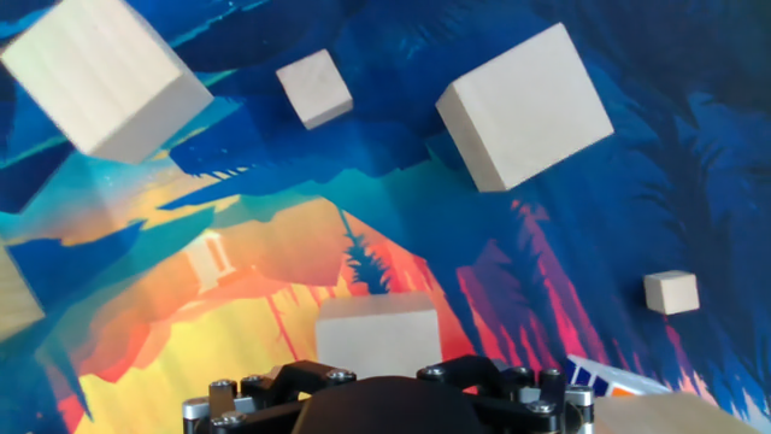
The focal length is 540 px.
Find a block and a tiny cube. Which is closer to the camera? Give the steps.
Block: pixel (523, 113), depth ≈ 25.8 cm
Tiny cube: pixel (309, 77), depth ≈ 28.4 cm
Compare the depths: 25.8 < 28.4
Closer to the camera: block
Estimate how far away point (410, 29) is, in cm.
31.5
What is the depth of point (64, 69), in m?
0.251
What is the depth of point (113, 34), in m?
0.251
